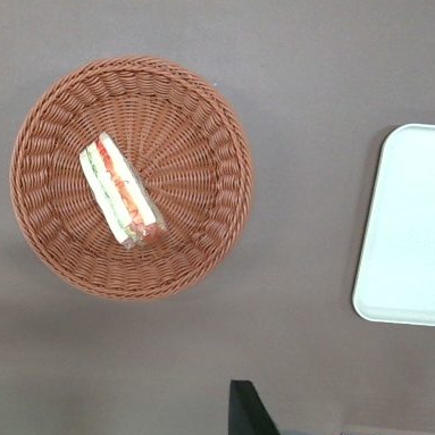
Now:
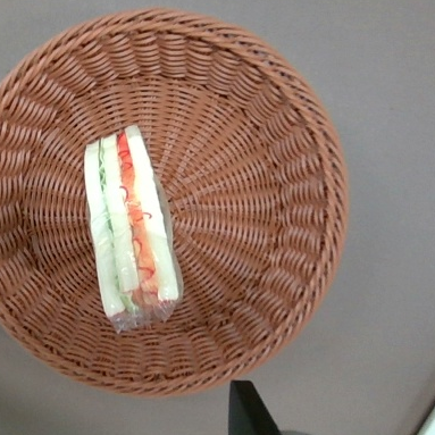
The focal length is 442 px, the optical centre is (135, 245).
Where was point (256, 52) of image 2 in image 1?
[160, 66]
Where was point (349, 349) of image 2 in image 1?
[291, 229]
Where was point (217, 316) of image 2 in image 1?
[196, 234]
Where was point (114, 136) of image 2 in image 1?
[93, 143]
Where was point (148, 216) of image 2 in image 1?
[126, 182]
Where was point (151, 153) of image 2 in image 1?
[120, 146]
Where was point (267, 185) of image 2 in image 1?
[198, 141]
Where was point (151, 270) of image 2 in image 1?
[136, 210]
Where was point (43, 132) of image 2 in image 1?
[50, 154]
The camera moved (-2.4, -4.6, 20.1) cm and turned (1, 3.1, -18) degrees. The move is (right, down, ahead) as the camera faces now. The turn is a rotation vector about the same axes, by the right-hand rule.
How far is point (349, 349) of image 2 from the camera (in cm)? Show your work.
Match in image 1: (291, 229)
Lens distortion: small
Corrected for the turn = (291, 229) rotated by (-1, -3.1, 18) degrees = (261, 281)
Shift in x = 261 − 349 = -88 px
Pixels from centre = 261 − 135 = 126 px
Depth = (focal length × move right − pixels from centre × move ahead) ÷ shift = (442 × (-2.4) − 126 × 20.1) ÷ (-88) = (-1060.8 − 2532.6) ÷ (-88) = -3593.4 ÷ (-88) = 40.8 cm
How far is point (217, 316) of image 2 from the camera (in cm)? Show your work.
Match in image 1: (196, 234)
Lens distortion: small
Corrected for the turn = (196, 234) rotated by (-1, -3.1, 18) degrees = (171, 257)
Shift in y = 257 − 316 = -59 px
Pixels from centre = 257 − 245 = 12 px
Depth = (focal length × move down − pixels from centre × move ahead) ÷ shift = (442 × (-4.6) − 12 × 20.1) ÷ (-59) = (-2033.2 − 241.2) ÷ (-59) = -2274.4 ÷ (-59) = 38.5 cm
